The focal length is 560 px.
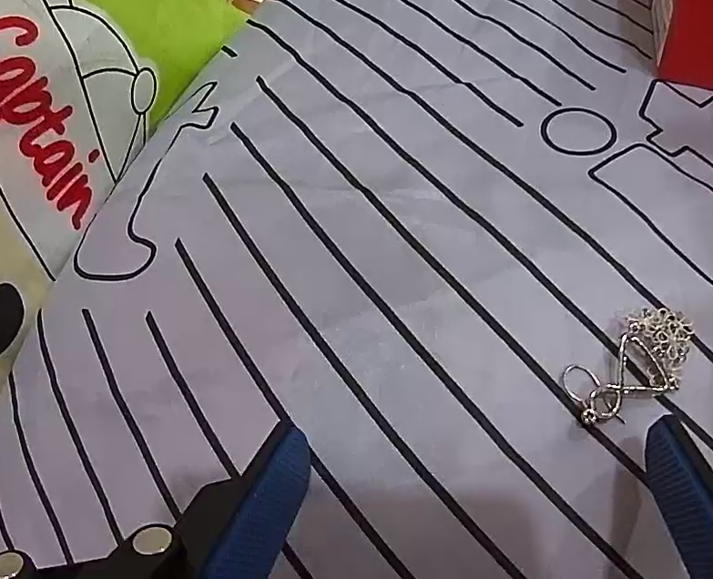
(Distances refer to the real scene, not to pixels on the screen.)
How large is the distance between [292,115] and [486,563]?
158 millimetres

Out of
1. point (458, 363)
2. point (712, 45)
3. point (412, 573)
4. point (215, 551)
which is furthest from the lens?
point (712, 45)

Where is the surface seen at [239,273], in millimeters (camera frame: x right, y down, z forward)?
(-34, -4, 162)

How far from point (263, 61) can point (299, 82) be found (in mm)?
25

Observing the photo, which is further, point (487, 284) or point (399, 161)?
point (399, 161)

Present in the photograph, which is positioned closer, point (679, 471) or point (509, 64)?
point (679, 471)

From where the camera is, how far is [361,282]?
154 millimetres

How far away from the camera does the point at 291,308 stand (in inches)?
6.04

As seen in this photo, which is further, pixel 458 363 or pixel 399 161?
pixel 399 161

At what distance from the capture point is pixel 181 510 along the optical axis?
0.128 metres

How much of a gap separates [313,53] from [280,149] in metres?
0.058

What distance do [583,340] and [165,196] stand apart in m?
0.140

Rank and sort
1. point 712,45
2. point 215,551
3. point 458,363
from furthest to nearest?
1. point 712,45
2. point 458,363
3. point 215,551

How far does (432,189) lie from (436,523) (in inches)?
3.79

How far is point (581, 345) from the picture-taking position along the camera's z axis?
133 millimetres

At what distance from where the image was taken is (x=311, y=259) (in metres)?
0.161

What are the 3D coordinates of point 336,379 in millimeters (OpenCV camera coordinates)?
(-5, 22, 140)

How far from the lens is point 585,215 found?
0.501 ft

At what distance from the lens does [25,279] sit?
0.570 feet

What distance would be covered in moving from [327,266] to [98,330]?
75mm

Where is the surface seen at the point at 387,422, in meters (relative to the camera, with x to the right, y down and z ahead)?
(0.007, 0.032, 0.132)

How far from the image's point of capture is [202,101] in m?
0.211

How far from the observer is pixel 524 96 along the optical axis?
0.184m
